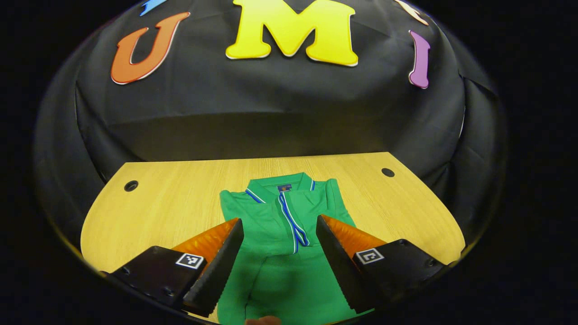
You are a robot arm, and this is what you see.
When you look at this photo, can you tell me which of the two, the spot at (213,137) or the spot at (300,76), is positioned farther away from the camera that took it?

That would be the spot at (213,137).

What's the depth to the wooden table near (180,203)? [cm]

I'd say 23.6 cm.

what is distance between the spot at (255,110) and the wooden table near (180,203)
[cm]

Around 27.5 cm, point to point.

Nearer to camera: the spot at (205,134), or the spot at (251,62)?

The spot at (251,62) is nearer.

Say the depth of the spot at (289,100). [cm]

Its depth is about 27.0 cm.

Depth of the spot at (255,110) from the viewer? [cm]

Maybe 27.7 cm.

